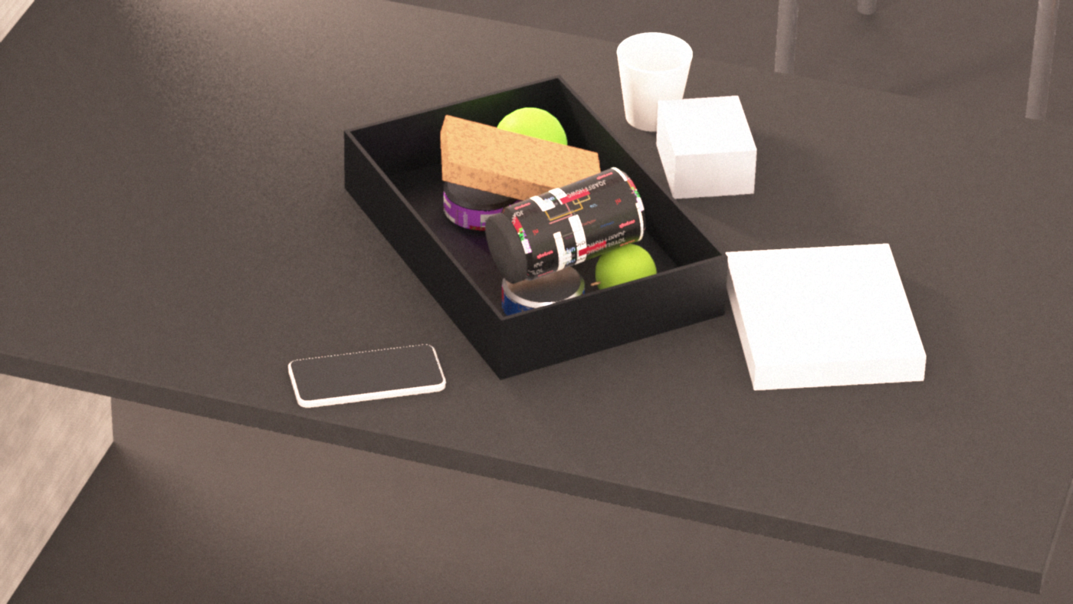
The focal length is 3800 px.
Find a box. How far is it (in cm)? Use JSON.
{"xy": [509, 160], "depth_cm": 397.8}
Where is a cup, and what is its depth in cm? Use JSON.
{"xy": [651, 75], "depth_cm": 415.9}
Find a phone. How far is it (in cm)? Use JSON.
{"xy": [366, 375], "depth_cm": 383.1}
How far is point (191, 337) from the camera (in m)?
3.89
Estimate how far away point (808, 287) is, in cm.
392.8
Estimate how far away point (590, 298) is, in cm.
383.9
